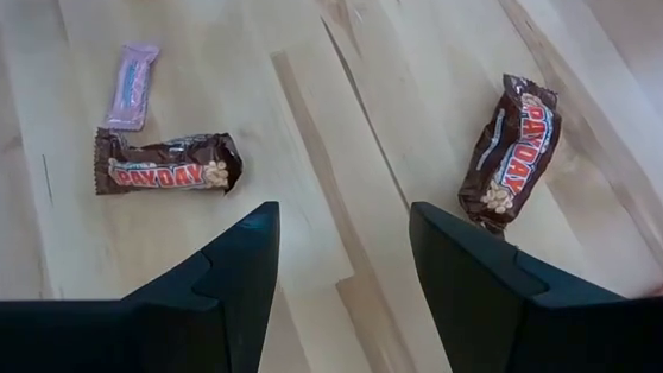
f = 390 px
[request] So that the arms' paths don't cross, which object should the right-hand arm in the image handle, the pink-wrapped candy near <125, 117> or the brown PayDay bar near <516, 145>?
a) the pink-wrapped candy
b) the brown PayDay bar
[reply] b
[request] From the viewpoint of someone standing in front of the camera but facing toward the lens, on which side, right or left, does the pink-wrapped candy near <125, 117> sit relative to the brown PayDay bar?
a) right
b) left
[reply] a
